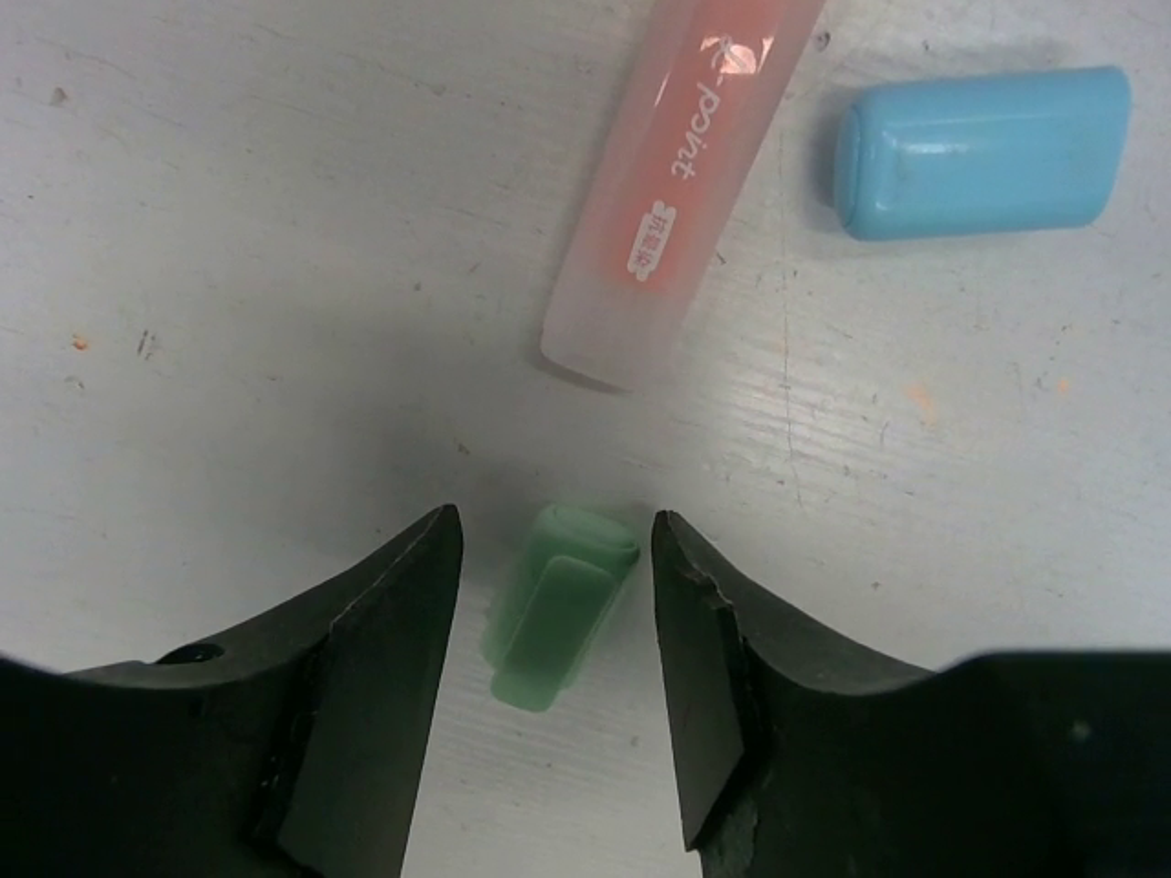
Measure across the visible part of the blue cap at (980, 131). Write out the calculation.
Actual span ≈ 2.3 cm
Opposite edges: (977, 78), (988, 231)
Span in the image = sqrt((988 - 977)^2 + (231 - 78)^2) = 153 px
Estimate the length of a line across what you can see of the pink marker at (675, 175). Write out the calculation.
Actual span ≈ 2.3 cm
Opposite edges: (606, 145), (732, 200)
Span in the image = sqrt((732 - 606)^2 + (200 - 145)^2) = 137 px
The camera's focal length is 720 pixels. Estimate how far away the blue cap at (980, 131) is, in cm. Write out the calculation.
Depth = focal length * actual span / span in the image = 720 * 2.3 / 153 = 10.8 cm
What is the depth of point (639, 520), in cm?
15.6
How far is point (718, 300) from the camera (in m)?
0.136
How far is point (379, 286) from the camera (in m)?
0.137
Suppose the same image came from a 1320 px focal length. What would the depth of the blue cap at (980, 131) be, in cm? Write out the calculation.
Depth = focal length * actual span / span in the image = 1320 * 2.3 / 153 = 19.8 cm
